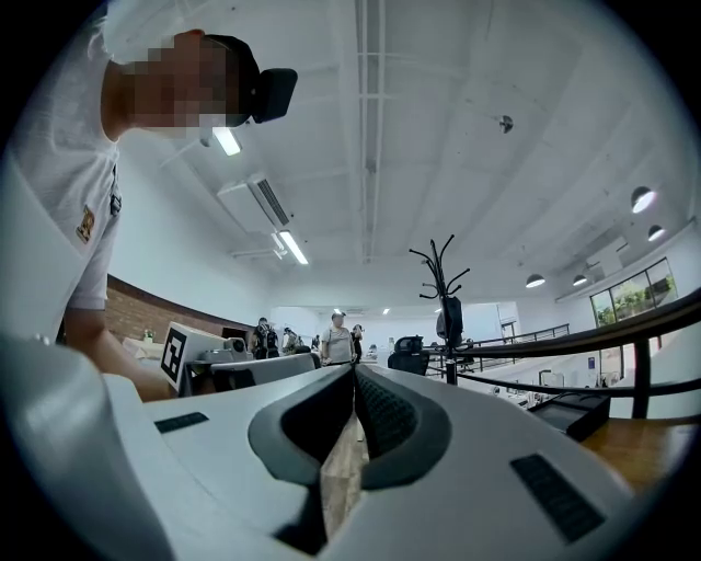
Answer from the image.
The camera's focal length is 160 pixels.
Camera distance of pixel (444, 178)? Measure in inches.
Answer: 105 in.
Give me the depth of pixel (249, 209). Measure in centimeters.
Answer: 244 cm.
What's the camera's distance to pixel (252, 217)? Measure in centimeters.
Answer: 261 cm.
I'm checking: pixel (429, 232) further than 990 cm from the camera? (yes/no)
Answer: No.
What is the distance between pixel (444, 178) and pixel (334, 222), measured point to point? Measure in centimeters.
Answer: 255 cm.
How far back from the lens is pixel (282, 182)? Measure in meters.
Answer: 2.70 m.
